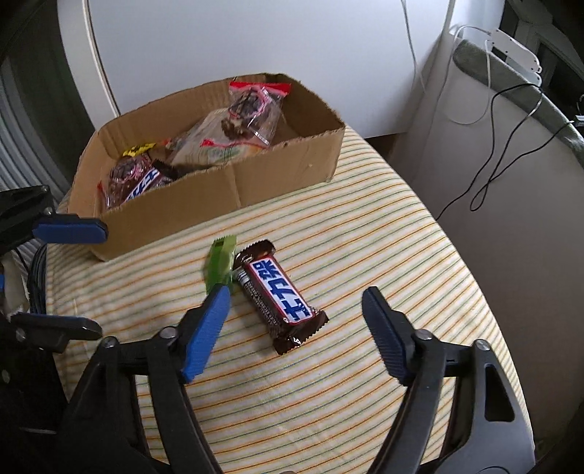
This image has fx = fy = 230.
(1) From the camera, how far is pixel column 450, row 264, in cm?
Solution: The depth is 17.3 cm.
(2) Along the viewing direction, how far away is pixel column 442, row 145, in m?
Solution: It's 0.426 m away.
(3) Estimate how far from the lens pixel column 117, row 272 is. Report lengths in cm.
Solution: Its depth is about 15.5 cm.
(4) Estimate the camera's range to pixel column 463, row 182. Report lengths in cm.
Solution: I'd estimate 40.7 cm.
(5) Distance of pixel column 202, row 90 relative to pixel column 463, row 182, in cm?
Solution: ~55.0 cm
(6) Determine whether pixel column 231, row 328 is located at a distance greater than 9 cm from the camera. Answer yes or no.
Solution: Yes
